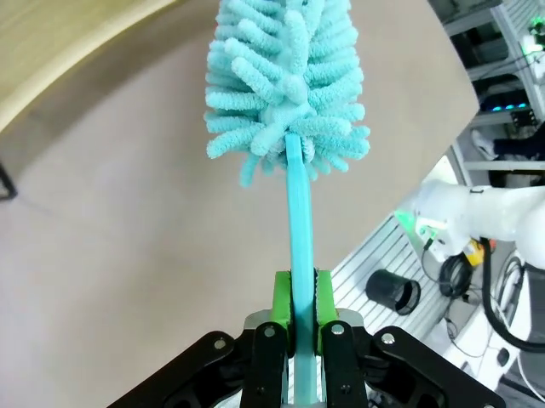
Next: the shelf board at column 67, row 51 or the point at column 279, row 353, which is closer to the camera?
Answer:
The point at column 279, row 353.
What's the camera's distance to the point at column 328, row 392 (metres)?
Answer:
About 0.070 meters.
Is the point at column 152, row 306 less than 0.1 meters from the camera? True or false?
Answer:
False.
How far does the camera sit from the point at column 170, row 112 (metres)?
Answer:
About 0.357 meters.
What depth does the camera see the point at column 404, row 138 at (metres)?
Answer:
About 0.498 meters.
